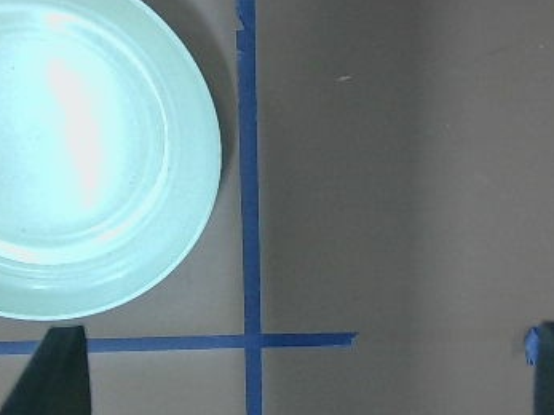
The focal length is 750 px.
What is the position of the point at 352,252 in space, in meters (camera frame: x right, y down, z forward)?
(0.043, 0.026, 0.431)

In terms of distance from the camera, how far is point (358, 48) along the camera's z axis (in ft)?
1.244

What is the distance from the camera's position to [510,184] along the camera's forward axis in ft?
1.363

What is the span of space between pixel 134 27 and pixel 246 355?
0.210 metres

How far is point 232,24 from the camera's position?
1.218 feet

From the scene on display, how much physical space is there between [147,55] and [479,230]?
8.23 inches

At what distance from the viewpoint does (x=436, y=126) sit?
39.9 cm

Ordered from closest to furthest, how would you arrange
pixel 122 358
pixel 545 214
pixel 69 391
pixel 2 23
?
1. pixel 69 391
2. pixel 2 23
3. pixel 545 214
4. pixel 122 358

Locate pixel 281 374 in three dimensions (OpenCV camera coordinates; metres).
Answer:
(0.003, 0.102, 0.466)

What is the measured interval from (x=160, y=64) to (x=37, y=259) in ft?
0.443

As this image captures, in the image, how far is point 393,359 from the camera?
1.526 feet

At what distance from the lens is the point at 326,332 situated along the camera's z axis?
1.490 ft

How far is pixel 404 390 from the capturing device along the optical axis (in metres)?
0.475

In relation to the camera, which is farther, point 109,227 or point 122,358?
point 122,358

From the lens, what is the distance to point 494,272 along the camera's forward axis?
0.440 m

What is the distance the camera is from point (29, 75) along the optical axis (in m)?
0.374

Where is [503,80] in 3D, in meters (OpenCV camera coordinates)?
(0.118, -0.066, 0.389)

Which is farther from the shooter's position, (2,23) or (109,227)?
(109,227)

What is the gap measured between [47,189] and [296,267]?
0.146 meters

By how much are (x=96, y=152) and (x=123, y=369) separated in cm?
14.5

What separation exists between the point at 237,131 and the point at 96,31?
0.089 metres

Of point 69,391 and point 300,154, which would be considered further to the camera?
point 300,154

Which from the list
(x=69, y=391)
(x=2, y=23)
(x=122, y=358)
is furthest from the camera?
(x=122, y=358)
